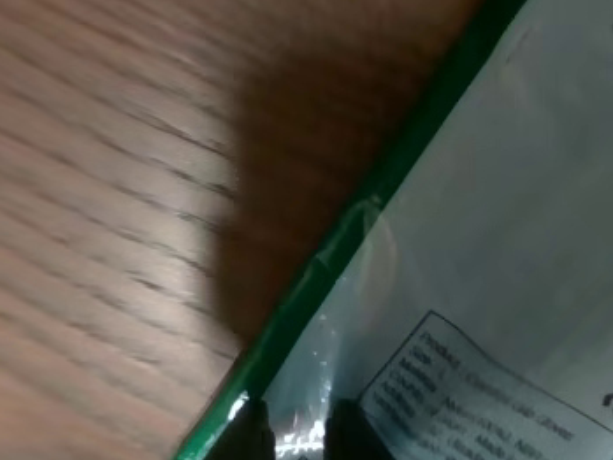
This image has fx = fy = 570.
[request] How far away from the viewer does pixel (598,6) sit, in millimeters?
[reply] Pixel (598,6) sits about 70 millimeters away.
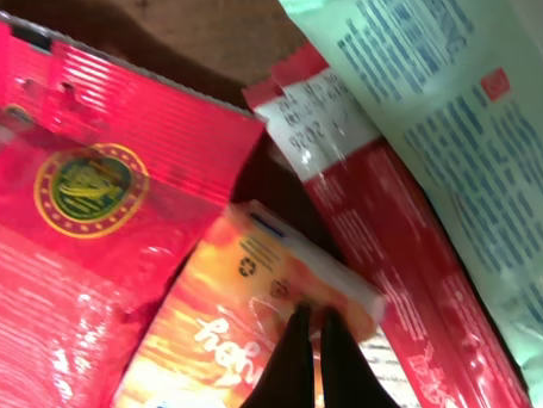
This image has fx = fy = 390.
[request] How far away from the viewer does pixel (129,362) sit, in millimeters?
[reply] Pixel (129,362) sits about 109 millimeters away.
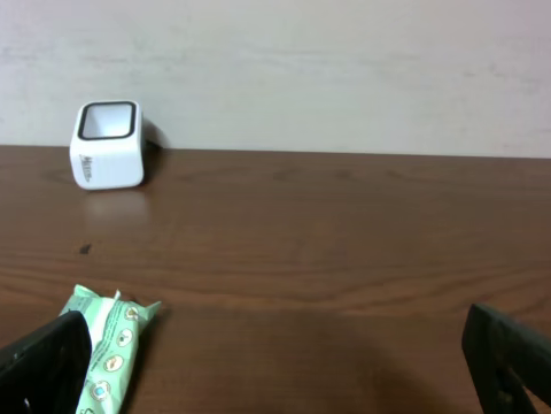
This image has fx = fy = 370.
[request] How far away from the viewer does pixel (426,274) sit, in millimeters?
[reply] Pixel (426,274) sits about 359 millimeters away.
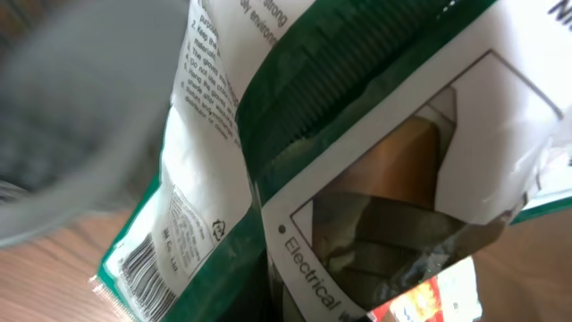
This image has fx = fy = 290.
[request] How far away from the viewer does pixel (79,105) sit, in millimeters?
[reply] Pixel (79,105) sits about 365 millimeters away.
